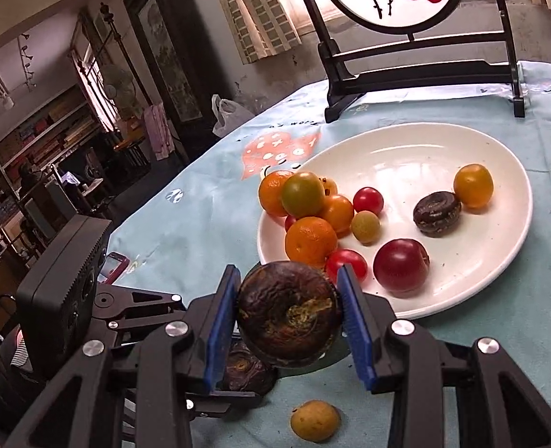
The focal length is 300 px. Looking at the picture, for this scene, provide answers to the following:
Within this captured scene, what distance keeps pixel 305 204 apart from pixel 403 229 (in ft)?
0.299

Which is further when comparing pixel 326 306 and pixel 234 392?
pixel 234 392

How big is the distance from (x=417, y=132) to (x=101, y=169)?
402.9cm

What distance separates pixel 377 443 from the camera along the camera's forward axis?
0.420 feet

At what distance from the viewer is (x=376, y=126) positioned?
1.347 feet

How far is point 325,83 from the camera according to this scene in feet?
2.406

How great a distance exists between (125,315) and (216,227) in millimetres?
206

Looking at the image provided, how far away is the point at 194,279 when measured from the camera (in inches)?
12.85

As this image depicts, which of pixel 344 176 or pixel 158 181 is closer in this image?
pixel 344 176

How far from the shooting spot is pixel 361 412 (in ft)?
0.488

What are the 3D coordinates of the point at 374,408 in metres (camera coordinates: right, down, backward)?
(0.058, 0.114, -0.147)

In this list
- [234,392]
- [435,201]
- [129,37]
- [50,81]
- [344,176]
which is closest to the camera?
[234,392]

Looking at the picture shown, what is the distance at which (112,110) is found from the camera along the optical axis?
3070 mm

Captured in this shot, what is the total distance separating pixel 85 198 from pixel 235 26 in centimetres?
297.9

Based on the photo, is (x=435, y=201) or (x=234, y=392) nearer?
(x=234, y=392)

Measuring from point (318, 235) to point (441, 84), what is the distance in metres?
0.382

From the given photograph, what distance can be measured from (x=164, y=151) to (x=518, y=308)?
2.186m

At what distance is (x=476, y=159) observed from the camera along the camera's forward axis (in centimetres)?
24.6

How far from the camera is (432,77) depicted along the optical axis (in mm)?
401

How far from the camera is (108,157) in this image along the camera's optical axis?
3.574 m

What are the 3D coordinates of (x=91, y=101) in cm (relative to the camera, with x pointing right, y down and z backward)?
(-269.2, -168.0, -337.7)

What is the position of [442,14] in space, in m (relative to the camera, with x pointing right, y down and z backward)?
(0.248, -0.309, -0.304)

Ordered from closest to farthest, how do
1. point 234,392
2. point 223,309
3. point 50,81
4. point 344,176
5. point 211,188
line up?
point 223,309 < point 234,392 < point 344,176 < point 211,188 < point 50,81
